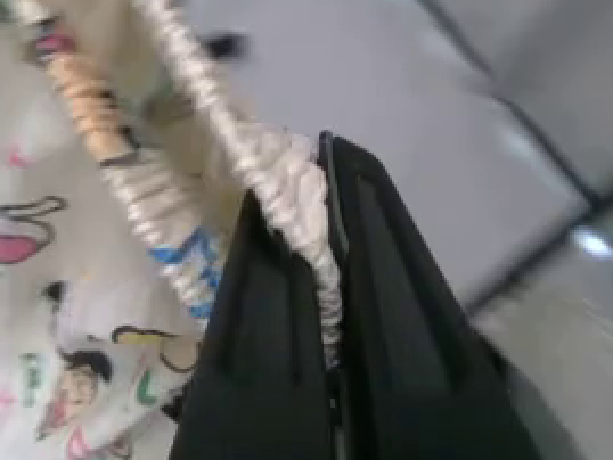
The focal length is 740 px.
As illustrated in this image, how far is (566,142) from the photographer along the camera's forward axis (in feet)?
5.442

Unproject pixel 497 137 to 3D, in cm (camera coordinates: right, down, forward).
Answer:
(42.0, -20.6, 167.0)

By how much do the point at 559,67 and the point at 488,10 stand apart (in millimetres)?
216

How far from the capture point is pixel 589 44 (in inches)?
61.08

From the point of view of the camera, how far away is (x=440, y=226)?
1480mm

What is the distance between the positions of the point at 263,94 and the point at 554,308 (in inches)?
29.72

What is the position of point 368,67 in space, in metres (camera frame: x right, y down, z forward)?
(0.132, -0.359, 1.624)

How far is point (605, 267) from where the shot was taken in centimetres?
159.8

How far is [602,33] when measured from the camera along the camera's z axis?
4.994ft

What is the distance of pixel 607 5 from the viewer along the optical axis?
148.4cm

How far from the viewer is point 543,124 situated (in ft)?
5.499

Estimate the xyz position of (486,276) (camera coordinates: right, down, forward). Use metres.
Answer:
(0.342, 0.088, 1.465)

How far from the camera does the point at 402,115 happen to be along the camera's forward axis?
159.3 cm

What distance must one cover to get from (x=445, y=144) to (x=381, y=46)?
27.3 cm

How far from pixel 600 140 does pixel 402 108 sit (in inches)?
16.67

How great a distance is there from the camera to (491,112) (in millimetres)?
1702
